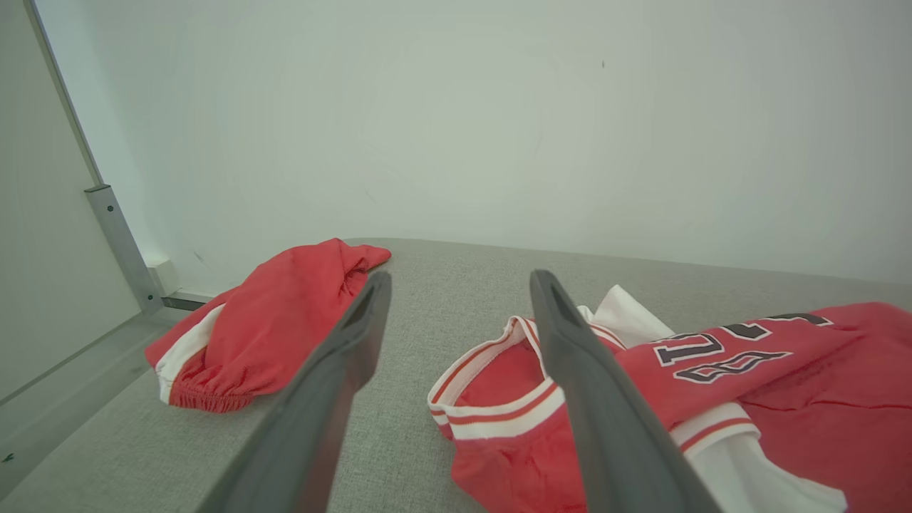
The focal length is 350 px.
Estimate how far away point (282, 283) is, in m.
0.316
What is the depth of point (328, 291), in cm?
33.9
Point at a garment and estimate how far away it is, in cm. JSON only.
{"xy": [226, 358], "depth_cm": 23.4}
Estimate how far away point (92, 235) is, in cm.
68.9
